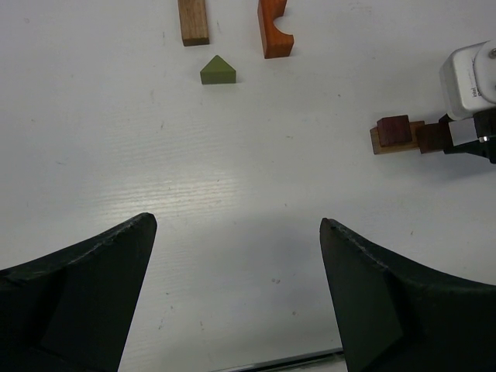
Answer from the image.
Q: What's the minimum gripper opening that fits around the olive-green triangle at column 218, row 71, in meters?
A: My estimate is 0.03 m.
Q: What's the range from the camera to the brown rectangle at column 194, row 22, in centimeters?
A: It's roughly 33 cm from the lens.
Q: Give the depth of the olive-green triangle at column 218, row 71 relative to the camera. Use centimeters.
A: Estimated at 32 cm.
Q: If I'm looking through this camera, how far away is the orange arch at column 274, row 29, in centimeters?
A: Around 33 cm.
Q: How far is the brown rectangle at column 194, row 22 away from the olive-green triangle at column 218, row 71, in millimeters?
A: About 69 mm apart.
